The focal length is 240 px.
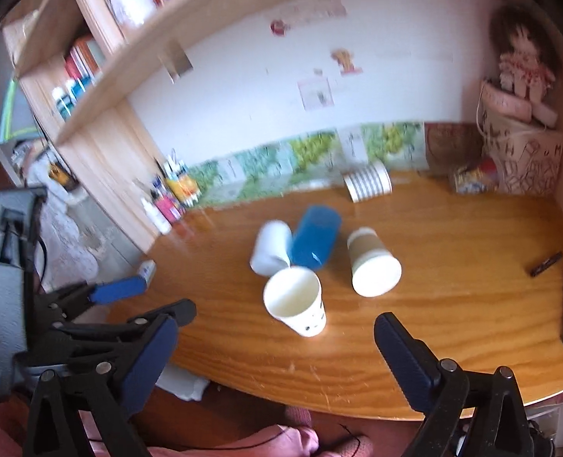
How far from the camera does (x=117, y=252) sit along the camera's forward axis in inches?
24.97

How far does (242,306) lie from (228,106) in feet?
1.60

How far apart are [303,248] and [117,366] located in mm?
325

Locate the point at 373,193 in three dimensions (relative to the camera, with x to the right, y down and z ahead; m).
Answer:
(0.183, -0.071, 0.446)

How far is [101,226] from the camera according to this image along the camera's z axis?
0.58 metres

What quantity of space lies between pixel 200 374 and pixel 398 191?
51.5 centimetres

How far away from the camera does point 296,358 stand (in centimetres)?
29.3

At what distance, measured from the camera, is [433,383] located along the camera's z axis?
55 mm

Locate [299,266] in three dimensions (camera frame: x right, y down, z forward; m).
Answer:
(0.031, 0.063, 0.393)

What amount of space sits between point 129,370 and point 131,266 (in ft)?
2.55

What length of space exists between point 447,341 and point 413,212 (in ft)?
0.82

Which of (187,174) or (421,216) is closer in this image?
(421,216)

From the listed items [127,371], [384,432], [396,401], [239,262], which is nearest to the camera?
[127,371]

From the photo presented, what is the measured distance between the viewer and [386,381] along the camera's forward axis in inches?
8.94

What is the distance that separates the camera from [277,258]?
39.4 centimetres

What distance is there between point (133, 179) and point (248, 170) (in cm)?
36.2

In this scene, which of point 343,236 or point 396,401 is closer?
point 396,401

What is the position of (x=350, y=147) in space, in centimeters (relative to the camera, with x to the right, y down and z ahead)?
(17.3, -20.3, 55.3)

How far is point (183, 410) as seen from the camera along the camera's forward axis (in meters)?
0.92

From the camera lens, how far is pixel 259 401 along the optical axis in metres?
0.88

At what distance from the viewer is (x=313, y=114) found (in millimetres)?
517

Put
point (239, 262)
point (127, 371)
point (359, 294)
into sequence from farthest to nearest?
point (239, 262)
point (359, 294)
point (127, 371)

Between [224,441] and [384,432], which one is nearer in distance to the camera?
[384,432]
